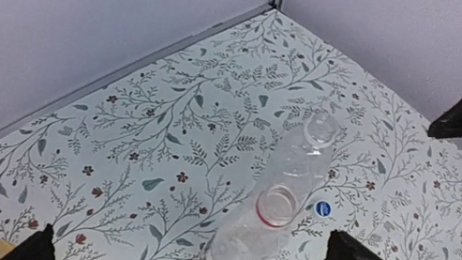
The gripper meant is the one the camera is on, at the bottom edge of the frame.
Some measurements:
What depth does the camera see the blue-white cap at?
About 41.9cm.

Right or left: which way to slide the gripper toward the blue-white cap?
Right.

